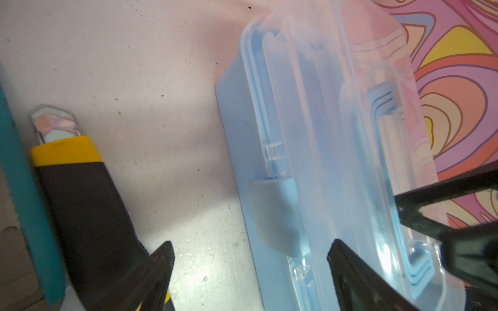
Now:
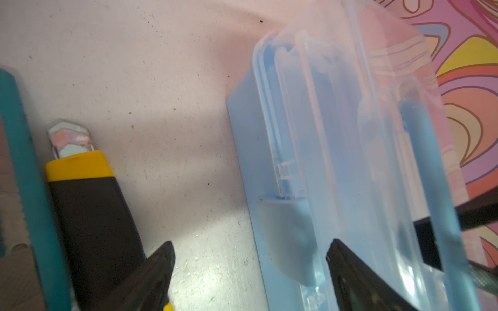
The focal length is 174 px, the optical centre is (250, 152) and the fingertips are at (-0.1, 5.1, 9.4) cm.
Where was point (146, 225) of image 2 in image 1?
[137, 210]
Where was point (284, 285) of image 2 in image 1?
[272, 260]
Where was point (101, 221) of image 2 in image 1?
[92, 205]
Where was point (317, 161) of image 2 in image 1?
[301, 143]
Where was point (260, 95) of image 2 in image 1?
[246, 80]
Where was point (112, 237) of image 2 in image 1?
[103, 220]
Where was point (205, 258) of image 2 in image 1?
[197, 240]
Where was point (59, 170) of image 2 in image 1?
[45, 155]
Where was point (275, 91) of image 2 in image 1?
[261, 76]
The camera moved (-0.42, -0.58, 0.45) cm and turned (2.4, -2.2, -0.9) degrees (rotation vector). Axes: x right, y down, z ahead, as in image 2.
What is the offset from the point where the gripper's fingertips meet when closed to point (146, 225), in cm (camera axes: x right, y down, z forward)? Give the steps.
Same point in image 1: (137, 210)
Lens distortion: small
With the camera's turn undone = (137, 210) rotated by (-2.4, 2.2, 0.9) degrees = (144, 215)
Parallax in y = 215 - 225 = -10 px
Pixels from centre = 215 - 152 = 63 px
Depth = (focal length * move down - pixels from centre * move ahead) / parallax = (174 * (-0.58) - 63 * 0.45) / (-10) = (-100.92 - 28.35) / (-10) = -129.27 / (-10) = 12.9 cm
Right of the camera ≈ -7.7 cm
Down from the camera ≈ 5.1 cm
Offset = (right, down, depth) - fingertips = (-7.7, 5.1, 12.9) - (-0.1, 5.1, 9.4) = (-7.6, 0.0, 3.5) cm
Between the fingers? no
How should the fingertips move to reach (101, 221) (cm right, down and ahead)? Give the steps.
Same point in image 1: (92, 205)
Lens distortion: small
With the camera's turn undone = (92, 205) rotated by (-2.4, 2.2, 0.9) degrees = (101, 209)
Parallax in y = 209 - 221 = -12 px
Pixels from centre = 209 - 152 = 57 px
Depth = (focal length * move down - pixels from centre * move ahead) / parallax = (174 * (-0.58) - 57 * 0.45) / (-12) = (-100.92 - 25.65) / (-12) = -126.57 / (-12) = 10.5 cm
Right of the camera ≈ -9.0 cm
Down from the camera ≈ 3.9 cm
Offset = (right, down, depth) - fingertips = (-9.0, 3.9, 10.5) - (-0.1, 5.1, 9.4) = (-8.9, -1.2, 1.1) cm
Between the fingers? no
